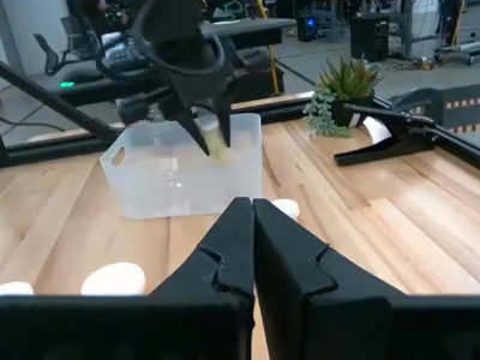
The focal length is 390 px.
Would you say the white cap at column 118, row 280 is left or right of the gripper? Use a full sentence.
To grasp the white cap at column 118, row 280, the jaws have to slide left.

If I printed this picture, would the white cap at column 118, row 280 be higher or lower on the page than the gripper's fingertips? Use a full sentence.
The white cap at column 118, row 280 is lower in the picture.

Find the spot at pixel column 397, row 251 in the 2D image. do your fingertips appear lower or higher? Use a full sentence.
In the 2D image, the fingertips appear higher than the spot at pixel column 397, row 251.

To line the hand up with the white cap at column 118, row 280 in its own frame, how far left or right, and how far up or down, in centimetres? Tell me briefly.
The gripper should go 8.2 centimetres left and 13.2 centimetres down.

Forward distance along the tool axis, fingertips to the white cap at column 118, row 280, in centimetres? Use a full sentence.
Moving straight along its axis, the tool tip reaches the level of the white cap at column 118, row 280 after 13.0 centimetres.

